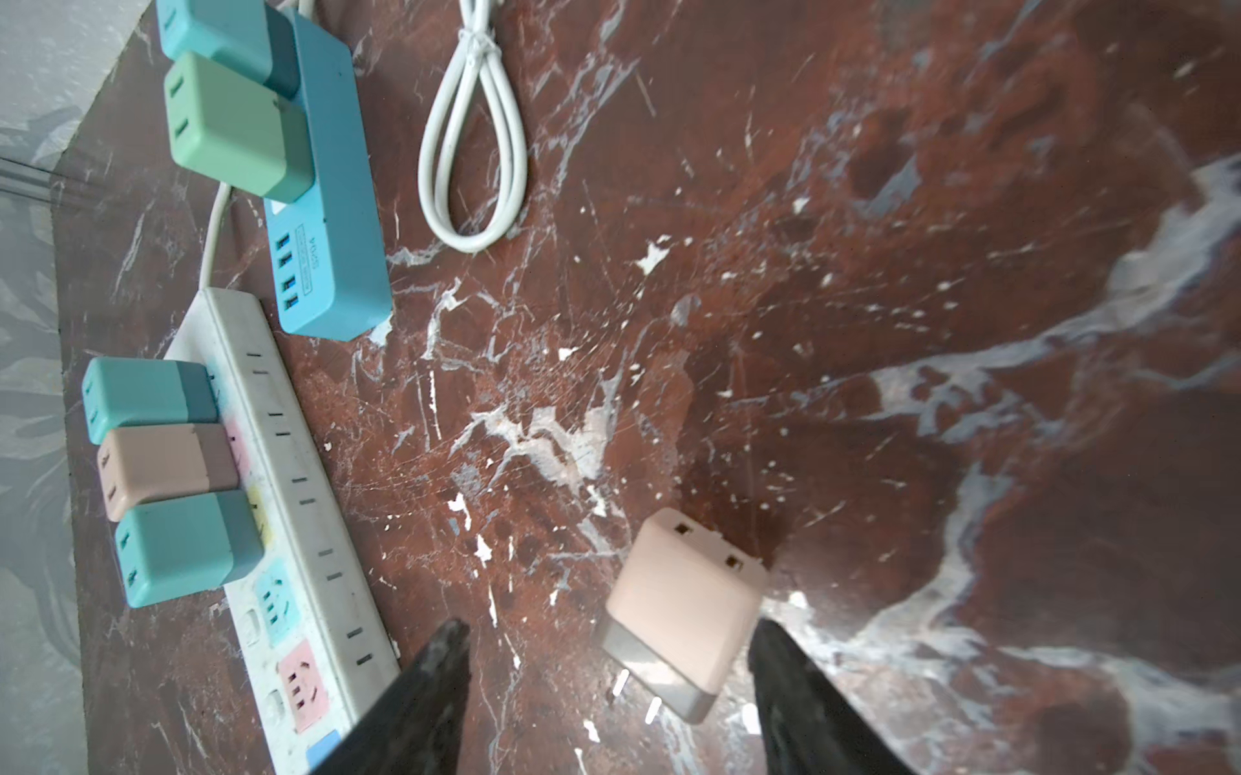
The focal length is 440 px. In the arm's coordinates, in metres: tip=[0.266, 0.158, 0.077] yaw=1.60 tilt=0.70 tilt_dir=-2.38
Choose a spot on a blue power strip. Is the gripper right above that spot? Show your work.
Blue power strip: pixel (325, 237)
Going straight down, the gripper lands at: (671, 570)
Gap right in the image ≈ -0.169 m
Gap up in the image ≈ 0.124 m
Image right, in the arm's axes = (cos(yaw), sin(yaw)) = (cos(1.60), sin(1.60)) = (-0.029, 1.000)
Image up, in the arm's axes = (-sin(yaw), cos(yaw)) = (-1.000, -0.029)
Move = gap right × image right + gap up × image up = -0.169 × (-0.029, 1.000) + 0.124 × (-1.000, -0.029) = (-0.119, -0.173) m
New position = tip + move = (0.266, 0.158) + (-0.119, -0.173) = (0.147, -0.015) m
Length of the move = √((-0.119)² + (-0.173)²) = 0.210 m
Lined up (within 0.02 m)? 0.210 ≥ 0.02, so no
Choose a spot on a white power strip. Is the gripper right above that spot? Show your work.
White power strip: pixel (312, 636)
Going straight down, the gripper lands at: (671, 570)
Gap right in the image ≈ -0.183 m
Gap up in the image ≈ -0.058 m
Image right, in the arm's axes = (cos(yaw), sin(yaw)) = (cos(1.60), sin(1.60)) = (-0.029, 1.000)
Image up, in the arm's axes = (-sin(yaw), cos(yaw)) = (-1.000, -0.029)
Move = gap right × image right + gap up × image up = -0.183 × (-0.029, 1.000) + (-0.058) × (-1.000, -0.029) = (0.063, -0.181) m
New position = tip + move = (0.266, 0.158) + (0.063, -0.181) = (0.329, -0.023) m
Length of the move = √(0.063² + (-0.181)²) = 0.192 m
Lined up (within 0.02 m)? 0.192 ≥ 0.02, so no
